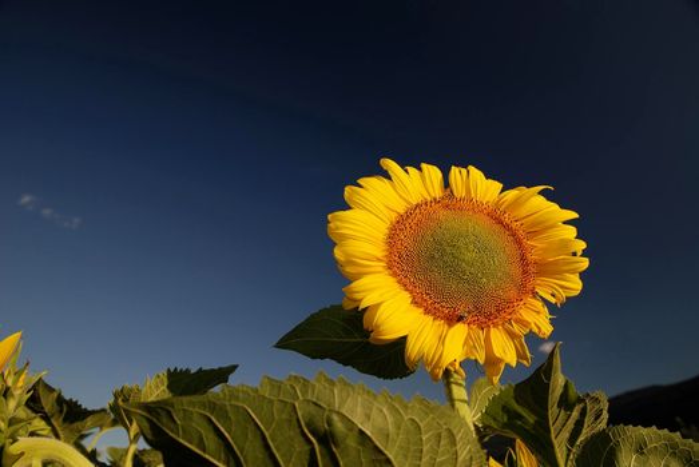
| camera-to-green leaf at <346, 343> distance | 945mm |
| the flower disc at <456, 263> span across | 251mm |
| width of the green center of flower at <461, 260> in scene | 152mm |
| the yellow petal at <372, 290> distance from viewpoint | 939mm |
